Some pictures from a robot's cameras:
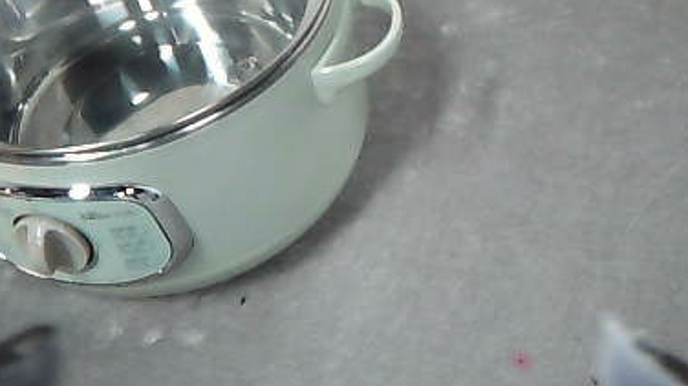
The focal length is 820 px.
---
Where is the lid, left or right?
left
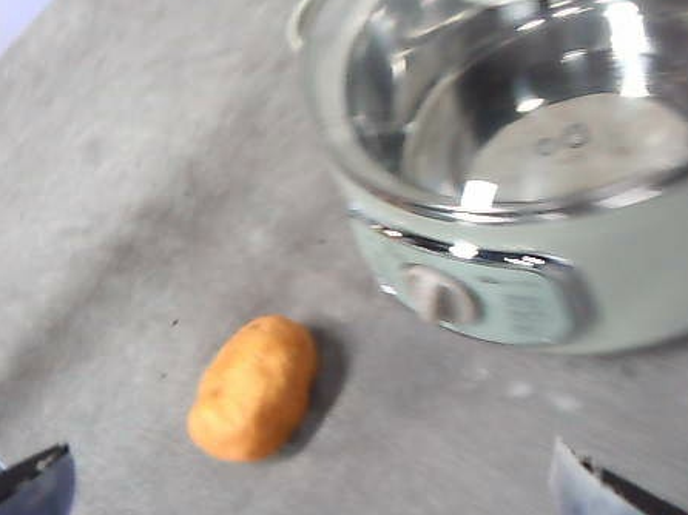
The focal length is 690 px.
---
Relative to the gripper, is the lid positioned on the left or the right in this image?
right
